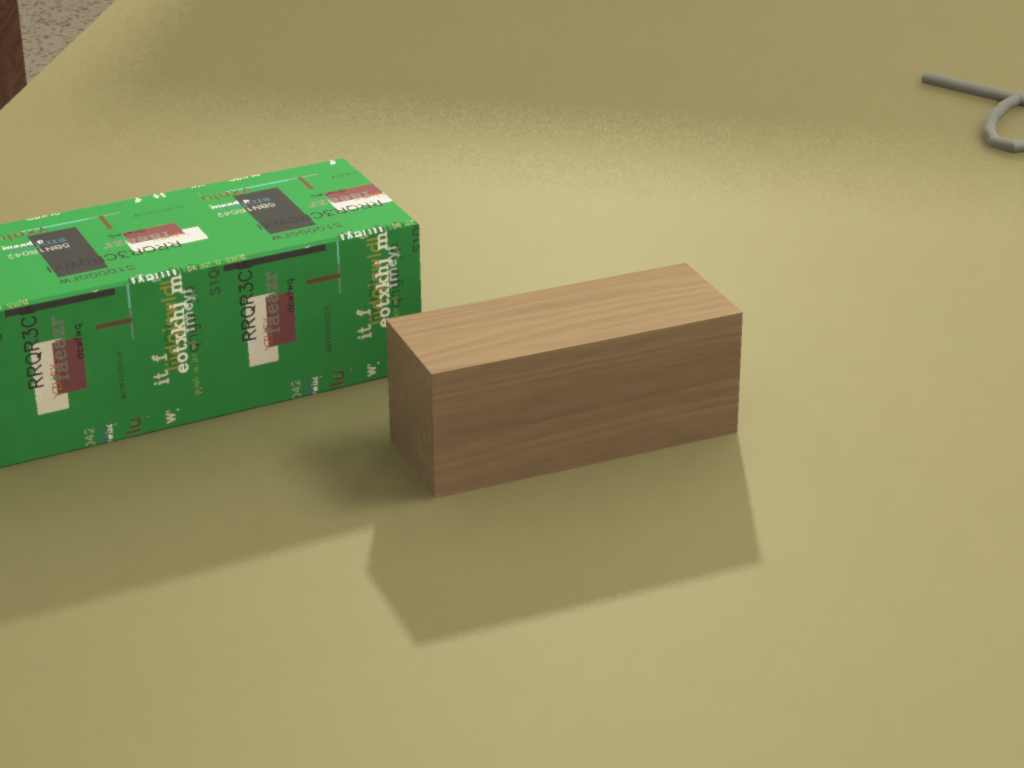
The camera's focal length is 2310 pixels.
In this photo, of the block near <562, 378> and the spot at pixel <431, 237>, the more distant one is the spot at pixel <431, 237>.
The spot at pixel <198, 397> lies at roughly 564 mm from the camera.
The spot at pixel <450, 422> lies at a distance from the spot at pixel <431, 237> of about 146 mm.
The spot at pixel <450, 422> sits 527 mm from the camera.
